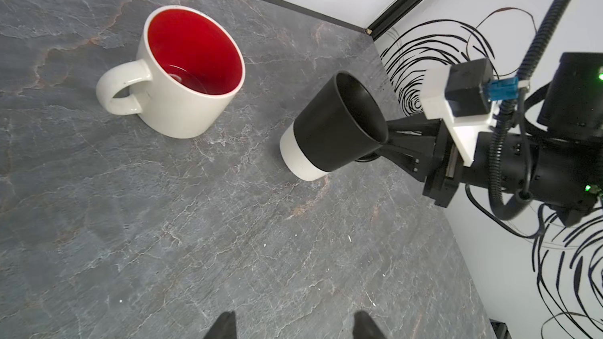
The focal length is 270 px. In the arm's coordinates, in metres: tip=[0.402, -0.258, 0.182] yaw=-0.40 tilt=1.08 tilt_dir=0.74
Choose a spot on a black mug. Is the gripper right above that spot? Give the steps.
Black mug: pixel (336, 131)
Where the gripper would land: (161, 320)
Gap right in the picture ~ 0.104 m
Gap up in the picture ~ 0.152 m
Picture right, in the arm's axes = (cos(yaw), sin(yaw)) = (cos(-0.40), sin(-0.40)) = (0.921, -0.389)
Picture up, in the arm's axes = (-sin(yaw), cos(yaw)) = (0.389, 0.921)
Move = gap right * picture right + gap up * picture up = 0.104 * (0.921, -0.389) + 0.152 * (0.389, 0.921) = (0.155, 0.100) m
Target = tip + move = (0.402, -0.258) + (0.155, 0.100) = (0.557, -0.158) m
Distance to move = sqrt(0.155**2 + 0.100**2) = 0.184 m
Lined up (within 0.02 m)? 0.184 >= 0.02, so no
